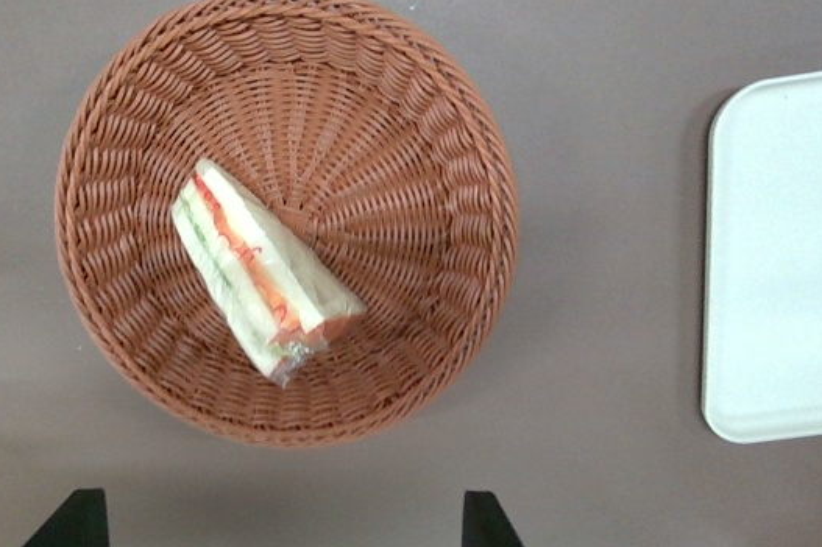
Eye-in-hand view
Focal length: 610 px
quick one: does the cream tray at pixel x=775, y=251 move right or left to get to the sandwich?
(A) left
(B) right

(A)

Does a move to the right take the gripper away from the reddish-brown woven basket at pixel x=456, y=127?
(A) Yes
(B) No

(B)

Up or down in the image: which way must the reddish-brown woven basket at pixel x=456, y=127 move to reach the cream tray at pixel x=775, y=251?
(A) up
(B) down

(B)

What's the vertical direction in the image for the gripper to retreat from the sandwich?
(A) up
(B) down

(B)

